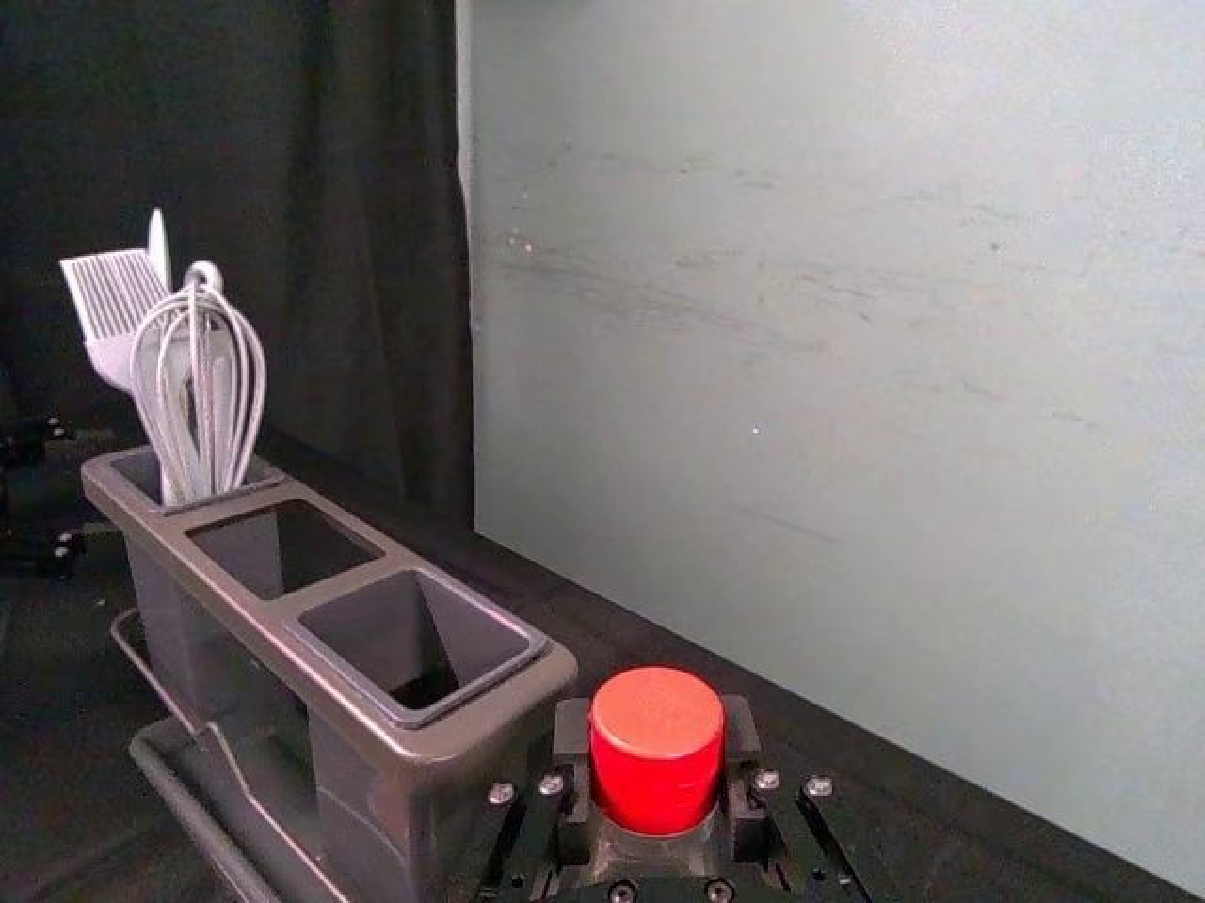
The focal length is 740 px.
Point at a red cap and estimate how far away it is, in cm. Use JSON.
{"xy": [654, 715], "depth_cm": 14.1}
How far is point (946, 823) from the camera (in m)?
0.367
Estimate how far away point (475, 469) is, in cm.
105.5
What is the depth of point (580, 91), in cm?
78.6
